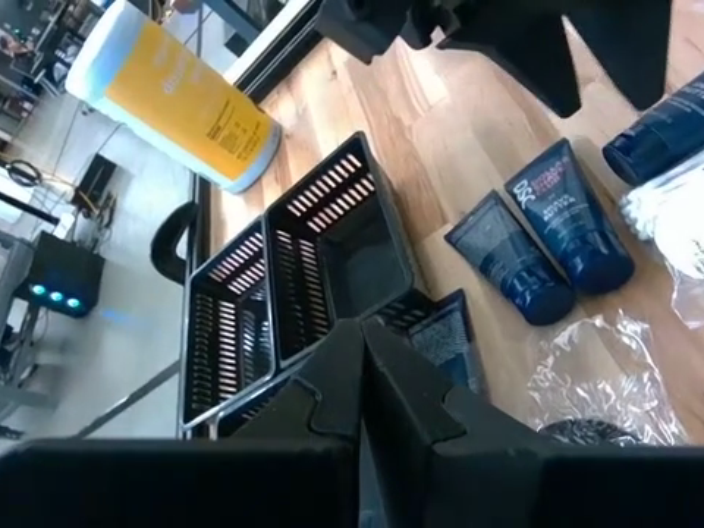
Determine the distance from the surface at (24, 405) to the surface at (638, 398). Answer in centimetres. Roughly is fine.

Looks like 389 centimetres.

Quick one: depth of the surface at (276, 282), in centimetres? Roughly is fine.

The depth is 37 centimetres.

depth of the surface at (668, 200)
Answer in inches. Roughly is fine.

Close to 9 inches.

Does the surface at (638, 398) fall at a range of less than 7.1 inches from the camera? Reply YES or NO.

NO

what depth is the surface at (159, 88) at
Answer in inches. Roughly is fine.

It's about 18 inches away.

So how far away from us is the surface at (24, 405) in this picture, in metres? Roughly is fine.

Approximately 3.13 metres.

